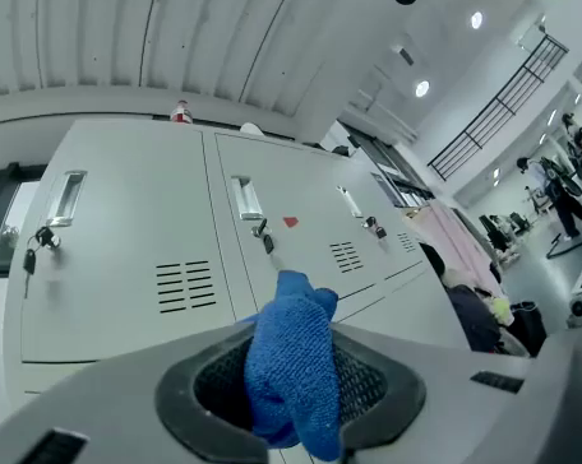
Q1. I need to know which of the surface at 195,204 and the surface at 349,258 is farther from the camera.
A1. the surface at 349,258

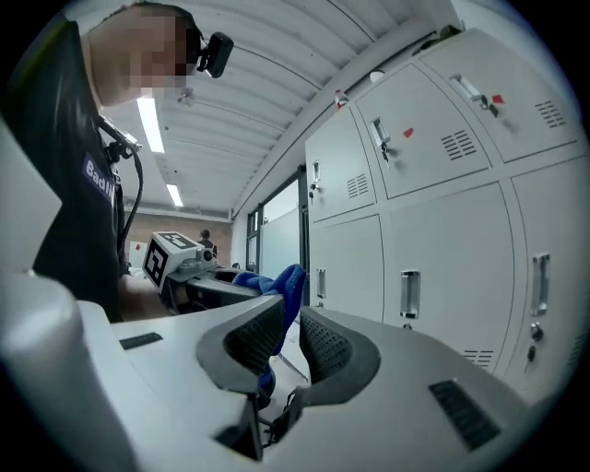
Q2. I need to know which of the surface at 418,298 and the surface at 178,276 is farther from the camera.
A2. the surface at 418,298

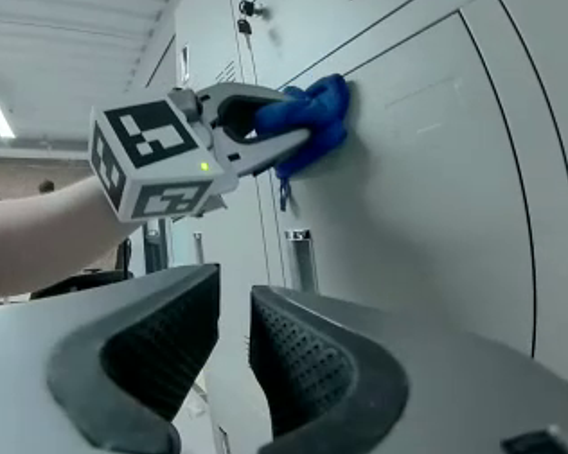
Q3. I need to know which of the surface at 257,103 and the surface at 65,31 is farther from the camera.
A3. the surface at 65,31

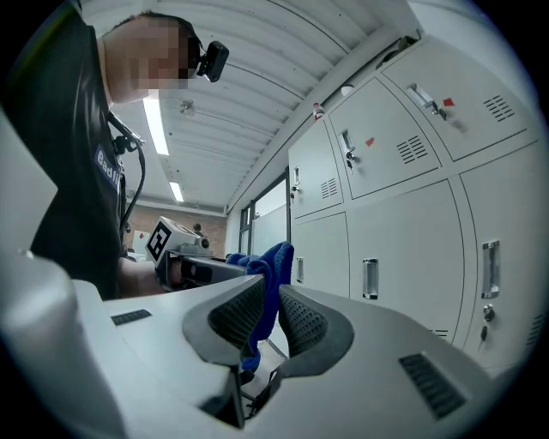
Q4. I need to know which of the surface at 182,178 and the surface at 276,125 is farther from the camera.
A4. the surface at 182,178

